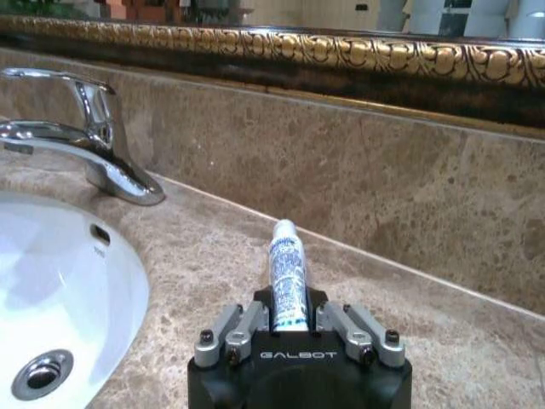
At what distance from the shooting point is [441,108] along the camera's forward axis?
267mm

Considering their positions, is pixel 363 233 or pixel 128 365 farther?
pixel 363 233

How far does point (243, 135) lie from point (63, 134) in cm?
22.2

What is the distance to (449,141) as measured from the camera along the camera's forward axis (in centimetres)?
26.9

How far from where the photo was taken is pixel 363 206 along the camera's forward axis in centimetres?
32.1

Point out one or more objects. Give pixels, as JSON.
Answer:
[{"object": "white oval sink", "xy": [60, 282]}, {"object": "tube", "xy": [287, 260]}]

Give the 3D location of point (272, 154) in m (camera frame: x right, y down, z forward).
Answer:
(-0.002, -0.053, 0.359)

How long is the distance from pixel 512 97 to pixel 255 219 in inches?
11.07

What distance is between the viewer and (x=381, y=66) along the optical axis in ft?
0.893

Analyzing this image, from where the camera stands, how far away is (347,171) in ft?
1.051

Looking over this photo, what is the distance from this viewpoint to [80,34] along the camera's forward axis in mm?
470

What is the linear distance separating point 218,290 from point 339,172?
0.558ft

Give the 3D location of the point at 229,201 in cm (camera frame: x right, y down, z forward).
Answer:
(-6.6, -0.9, 40.7)

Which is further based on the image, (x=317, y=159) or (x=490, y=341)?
(x=317, y=159)

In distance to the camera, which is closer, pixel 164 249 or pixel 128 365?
pixel 128 365

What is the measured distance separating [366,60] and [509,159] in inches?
5.81

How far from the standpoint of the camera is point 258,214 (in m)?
0.386

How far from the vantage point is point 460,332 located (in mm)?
241
